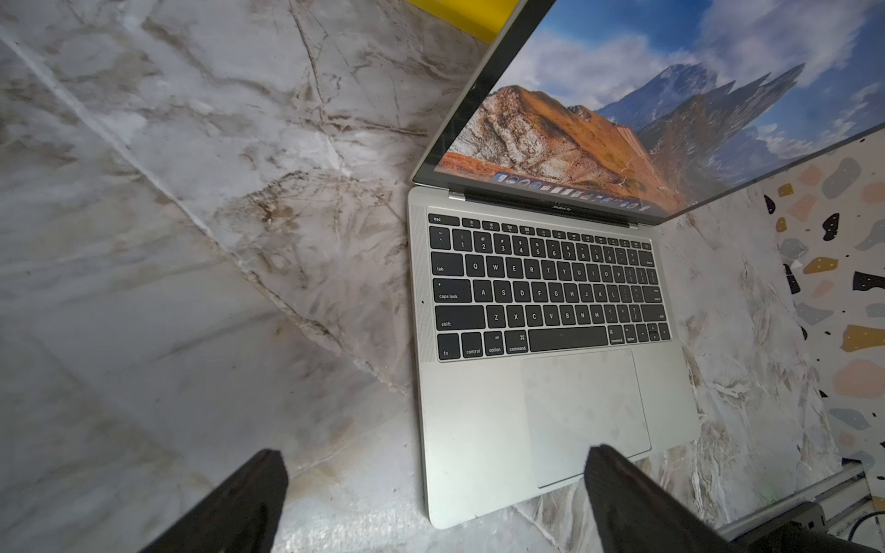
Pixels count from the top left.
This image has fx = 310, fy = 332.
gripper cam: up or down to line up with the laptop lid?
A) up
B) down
A)
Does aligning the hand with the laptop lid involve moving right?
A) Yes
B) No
A)
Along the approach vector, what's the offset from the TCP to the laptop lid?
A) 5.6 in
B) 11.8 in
A)
